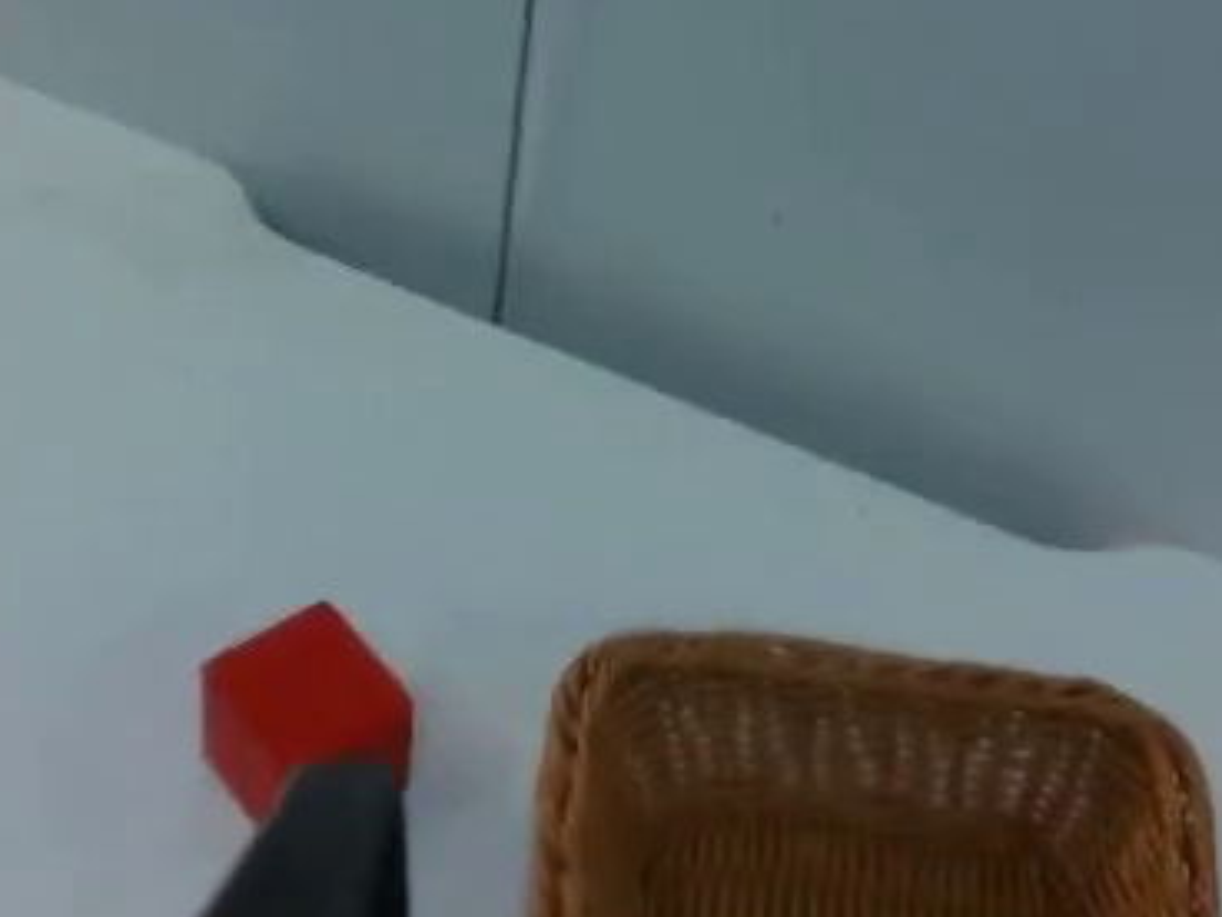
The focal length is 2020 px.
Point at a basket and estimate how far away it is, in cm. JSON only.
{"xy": [572, 885], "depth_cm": 55.6}
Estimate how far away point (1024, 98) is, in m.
0.675
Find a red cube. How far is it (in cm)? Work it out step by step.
Pixel: (307, 702)
Opposite edges: (205, 732), (402, 686)
Size in pixels = sqrt((402 - 205)**2 + (732 - 686)**2) = 202 px
True size ~ 6.4 cm
Distance from the camera = focal length * true size / size in pixels = 2020 * 6.4 / 202 = 64.0 cm
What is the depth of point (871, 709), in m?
0.621
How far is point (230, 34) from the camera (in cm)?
83.6
